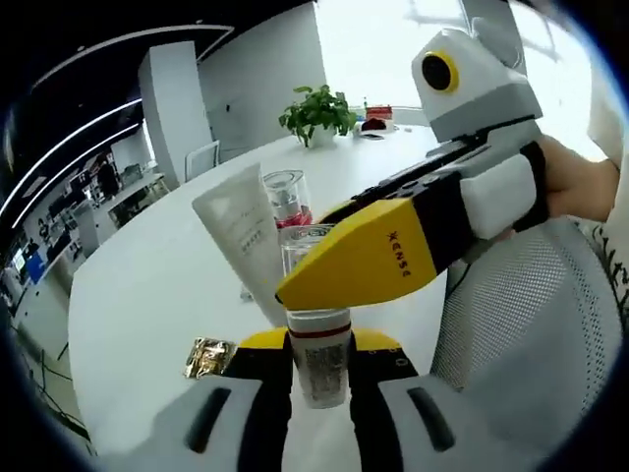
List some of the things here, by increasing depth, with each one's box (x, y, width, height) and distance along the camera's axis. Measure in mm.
1. white squeeze tube: [192, 163, 94, 163], 127 mm
2. clear cup with red label: [263, 170, 50, 59], 168 mm
3. gold foil packet: [184, 337, 53, 42], 201 mm
4. green potted plant: [279, 85, 77, 63], 857 mm
5. white chair: [185, 141, 35, 41], 1153 mm
6. red box: [366, 105, 26, 15], 1375 mm

